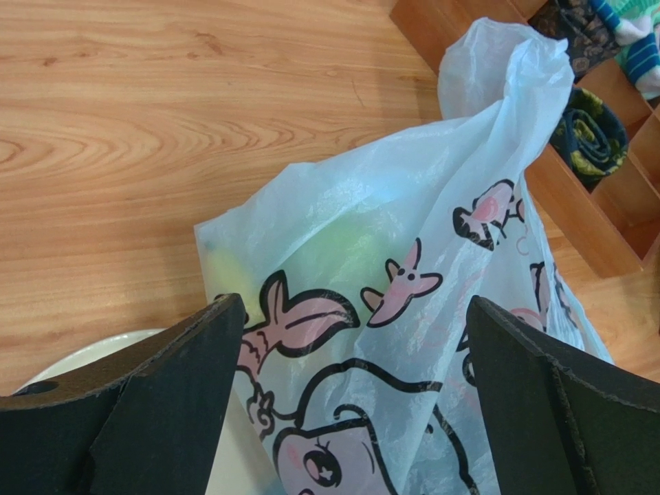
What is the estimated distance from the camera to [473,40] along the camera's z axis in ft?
1.055

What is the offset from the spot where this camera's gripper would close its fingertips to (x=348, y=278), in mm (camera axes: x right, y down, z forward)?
(3, -2, 108)

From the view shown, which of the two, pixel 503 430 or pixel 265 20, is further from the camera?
pixel 265 20

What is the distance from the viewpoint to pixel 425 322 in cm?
24.2

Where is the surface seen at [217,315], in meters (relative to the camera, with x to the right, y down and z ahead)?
(-0.031, 0.019, 0.124)

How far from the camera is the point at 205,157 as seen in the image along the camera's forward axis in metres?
0.341

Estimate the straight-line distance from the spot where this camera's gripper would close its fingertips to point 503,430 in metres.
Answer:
0.059

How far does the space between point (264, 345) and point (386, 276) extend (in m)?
0.082

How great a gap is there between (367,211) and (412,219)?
0.030 m

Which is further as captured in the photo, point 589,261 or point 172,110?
point 589,261

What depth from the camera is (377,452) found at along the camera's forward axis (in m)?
0.234

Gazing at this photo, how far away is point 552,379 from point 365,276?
179 millimetres

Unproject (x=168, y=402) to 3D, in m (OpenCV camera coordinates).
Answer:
(-0.032, 0.031, 0.091)

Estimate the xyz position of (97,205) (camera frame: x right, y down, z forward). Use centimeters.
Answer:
(-15.6, -2.8, 30.8)

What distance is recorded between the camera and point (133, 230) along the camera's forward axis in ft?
1.023

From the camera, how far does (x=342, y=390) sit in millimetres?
238

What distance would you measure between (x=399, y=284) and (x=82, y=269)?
0.203 m

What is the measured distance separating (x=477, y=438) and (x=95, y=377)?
0.791 ft

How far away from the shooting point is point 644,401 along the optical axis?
0.067m

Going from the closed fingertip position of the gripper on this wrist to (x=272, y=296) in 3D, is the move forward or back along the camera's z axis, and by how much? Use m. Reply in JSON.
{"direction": "forward", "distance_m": 0.113}

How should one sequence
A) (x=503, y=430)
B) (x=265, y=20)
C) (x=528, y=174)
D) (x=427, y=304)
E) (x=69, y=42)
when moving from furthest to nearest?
(x=528, y=174) > (x=265, y=20) > (x=69, y=42) > (x=427, y=304) > (x=503, y=430)

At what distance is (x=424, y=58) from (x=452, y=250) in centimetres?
27.3

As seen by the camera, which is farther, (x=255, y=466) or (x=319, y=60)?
(x=319, y=60)

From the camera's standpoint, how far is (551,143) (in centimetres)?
40.5

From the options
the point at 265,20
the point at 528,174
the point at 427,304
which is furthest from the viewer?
the point at 528,174

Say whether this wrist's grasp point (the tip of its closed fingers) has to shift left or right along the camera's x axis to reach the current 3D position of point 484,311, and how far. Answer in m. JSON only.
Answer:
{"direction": "right", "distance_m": 0.037}

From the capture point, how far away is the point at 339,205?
256mm
